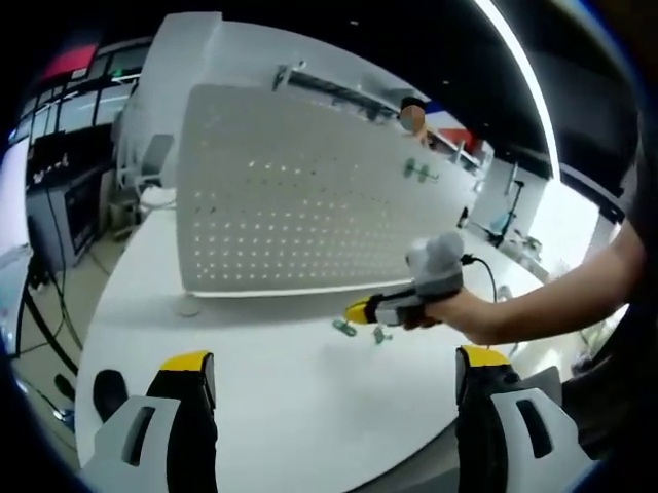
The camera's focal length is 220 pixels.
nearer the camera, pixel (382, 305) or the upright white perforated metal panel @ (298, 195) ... Pixel (382, 305).
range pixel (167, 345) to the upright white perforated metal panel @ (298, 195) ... 33.5 cm.
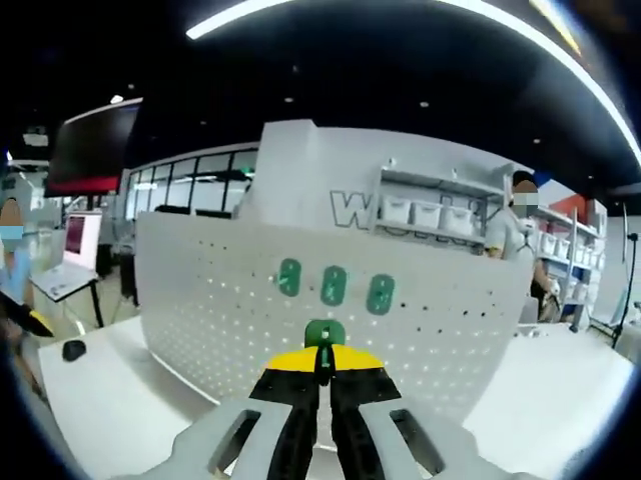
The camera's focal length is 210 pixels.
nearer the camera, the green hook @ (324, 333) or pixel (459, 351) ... The green hook @ (324, 333).
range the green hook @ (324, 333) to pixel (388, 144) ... 290.1 cm.
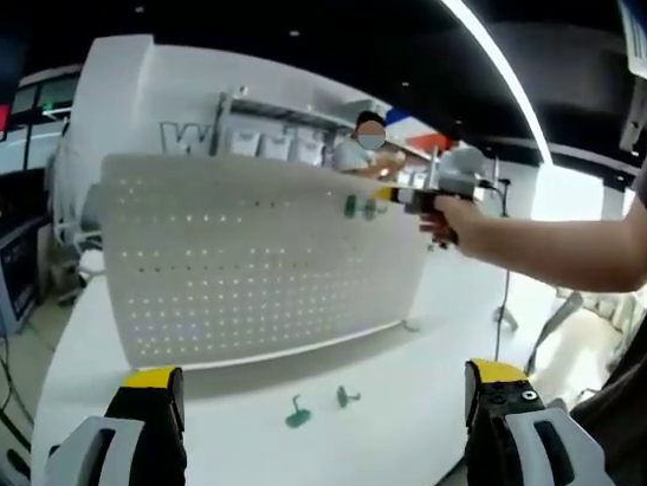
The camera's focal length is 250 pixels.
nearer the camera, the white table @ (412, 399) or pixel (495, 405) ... Pixel (495, 405).
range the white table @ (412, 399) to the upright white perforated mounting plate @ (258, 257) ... 38.8 cm.
